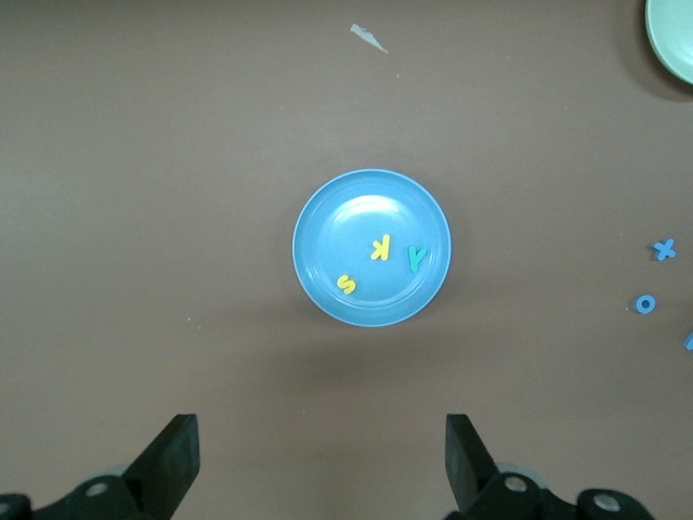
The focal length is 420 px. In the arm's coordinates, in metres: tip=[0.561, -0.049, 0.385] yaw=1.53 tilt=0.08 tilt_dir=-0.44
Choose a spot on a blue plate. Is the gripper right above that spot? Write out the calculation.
Blue plate: pixel (371, 233)
Where the gripper would land: (350, 266)
Error right in the picture ≈ 0.027 m
Error up in the picture ≈ 0.042 m
Picture right, in the arm's axes = (cos(yaw), sin(yaw)) = (cos(1.53), sin(1.53)) = (0.041, 0.999)
Picture up, in the arm's axes = (-sin(yaw), cos(yaw)) = (-0.999, 0.041)
Move = error right * picture right + error up * picture up = 0.027 * (0.041, 0.999) + 0.042 * (-0.999, 0.041) = (-0.041, 0.029) m
Goal = tip + move = (0.561, -0.049) + (-0.041, 0.029) = (0.520, -0.020) m
Distance to move = sqrt((-0.041)^2 + 0.029^2) = 0.050 m
Lined up (within 0.02 m)? 0.050 >= 0.02, so no
